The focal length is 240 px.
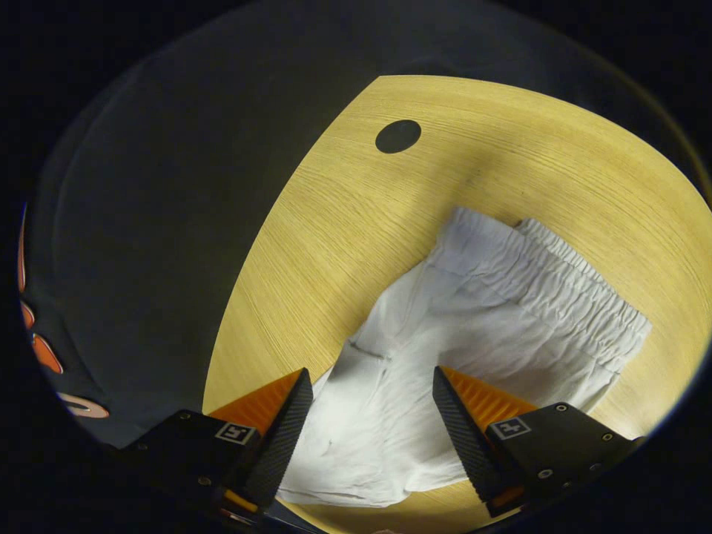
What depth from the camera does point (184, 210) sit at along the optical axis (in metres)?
0.243

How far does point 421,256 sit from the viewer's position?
18.7cm

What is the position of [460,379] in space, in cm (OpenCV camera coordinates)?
(6.0, 7.3, 11.3)

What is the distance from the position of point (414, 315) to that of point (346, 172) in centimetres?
20.0

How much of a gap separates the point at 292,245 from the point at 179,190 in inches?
6.93

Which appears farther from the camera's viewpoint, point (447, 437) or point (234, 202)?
point (234, 202)

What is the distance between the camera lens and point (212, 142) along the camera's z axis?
0.699 feet

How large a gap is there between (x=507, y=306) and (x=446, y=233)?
7.5 cm

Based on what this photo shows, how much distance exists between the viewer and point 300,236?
0.932 feet

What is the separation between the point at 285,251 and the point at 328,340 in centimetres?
14.3

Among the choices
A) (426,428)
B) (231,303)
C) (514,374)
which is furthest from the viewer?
(231,303)

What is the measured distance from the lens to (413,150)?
0.213m

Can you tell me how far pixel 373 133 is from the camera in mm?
253

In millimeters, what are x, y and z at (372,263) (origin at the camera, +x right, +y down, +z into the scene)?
(15, -3, 214)

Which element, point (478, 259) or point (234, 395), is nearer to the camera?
point (478, 259)

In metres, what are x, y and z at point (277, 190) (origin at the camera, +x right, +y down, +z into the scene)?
(-0.121, -0.131, 0.331)

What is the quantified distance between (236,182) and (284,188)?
8.0 cm

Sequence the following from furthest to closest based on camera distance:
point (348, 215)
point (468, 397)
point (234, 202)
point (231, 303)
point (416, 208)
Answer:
1. point (231, 303)
2. point (234, 202)
3. point (348, 215)
4. point (416, 208)
5. point (468, 397)

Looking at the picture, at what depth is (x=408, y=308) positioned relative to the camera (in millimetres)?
175

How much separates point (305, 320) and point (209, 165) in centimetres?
24.9

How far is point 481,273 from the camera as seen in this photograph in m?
0.146

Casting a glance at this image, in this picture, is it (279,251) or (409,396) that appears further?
(279,251)

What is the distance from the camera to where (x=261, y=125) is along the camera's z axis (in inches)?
9.60
